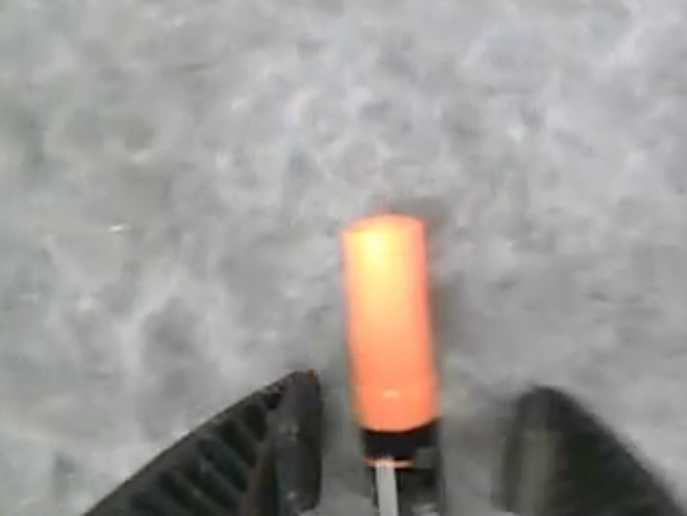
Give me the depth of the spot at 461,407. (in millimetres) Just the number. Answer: 129
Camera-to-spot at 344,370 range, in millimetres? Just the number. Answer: 129
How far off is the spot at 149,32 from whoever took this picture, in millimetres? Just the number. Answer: 122
